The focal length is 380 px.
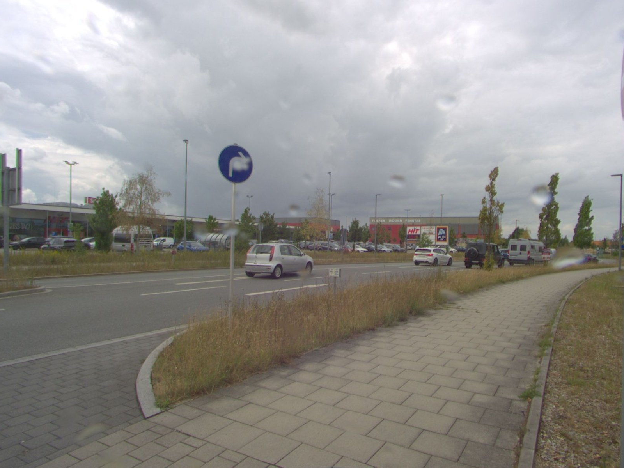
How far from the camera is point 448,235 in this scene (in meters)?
57.5

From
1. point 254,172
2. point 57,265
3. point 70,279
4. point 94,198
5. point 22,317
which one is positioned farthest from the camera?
point 94,198

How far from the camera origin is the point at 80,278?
51.0 feet

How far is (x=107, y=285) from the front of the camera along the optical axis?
12841mm

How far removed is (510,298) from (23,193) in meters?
17.8

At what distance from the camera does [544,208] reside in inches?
1144

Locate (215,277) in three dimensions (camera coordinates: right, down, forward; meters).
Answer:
(-4.08, 1.77, 16.47)

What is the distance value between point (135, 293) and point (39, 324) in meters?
3.98

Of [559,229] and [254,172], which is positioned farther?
[559,229]

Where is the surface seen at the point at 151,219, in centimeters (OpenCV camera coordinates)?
(-1154, -101, 2829)

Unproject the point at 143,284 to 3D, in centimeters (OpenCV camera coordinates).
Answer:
(-564, 164, 1314)

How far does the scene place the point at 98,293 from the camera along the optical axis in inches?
424

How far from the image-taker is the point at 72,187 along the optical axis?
49.4m

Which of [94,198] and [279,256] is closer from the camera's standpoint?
[279,256]

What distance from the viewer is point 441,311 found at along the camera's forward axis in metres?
8.62

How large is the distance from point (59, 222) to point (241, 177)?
75.8 m

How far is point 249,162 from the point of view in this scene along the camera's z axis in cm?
632

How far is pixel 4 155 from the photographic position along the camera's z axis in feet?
53.9

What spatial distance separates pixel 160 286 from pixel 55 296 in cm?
306

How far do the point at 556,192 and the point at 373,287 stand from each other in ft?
79.2

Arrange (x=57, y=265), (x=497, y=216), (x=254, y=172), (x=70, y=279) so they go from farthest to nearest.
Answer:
(x=497, y=216), (x=57, y=265), (x=70, y=279), (x=254, y=172)

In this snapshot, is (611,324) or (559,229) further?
(559,229)

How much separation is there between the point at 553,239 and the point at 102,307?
30.8 meters
